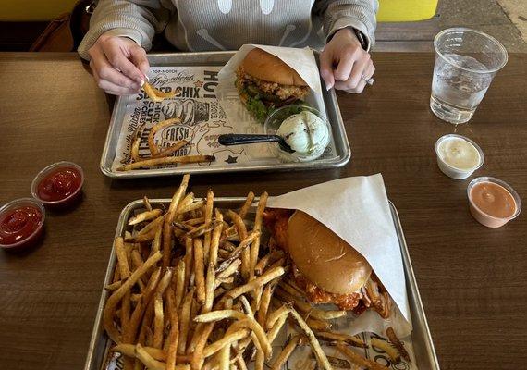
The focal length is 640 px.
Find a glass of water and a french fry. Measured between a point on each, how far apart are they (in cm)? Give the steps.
Glass of water: at (463, 72), depth ≈ 79.4 cm
French fry: at (165, 162), depth ≈ 75.8 cm
Offset in the image plane ≈ 38.0 cm
Depth offset = 79.4 − 75.8 = 3.6 cm
Total distance = √(offset in the image plane² + depth offset²) = √(38.0² + 3.6²) = 38.2 cm
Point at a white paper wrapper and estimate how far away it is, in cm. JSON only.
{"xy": [361, 233], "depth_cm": 64.5}
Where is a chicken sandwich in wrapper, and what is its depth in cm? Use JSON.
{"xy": [326, 264], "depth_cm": 63.6}
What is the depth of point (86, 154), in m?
0.79
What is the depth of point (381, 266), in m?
0.64
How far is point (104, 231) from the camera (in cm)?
71.7
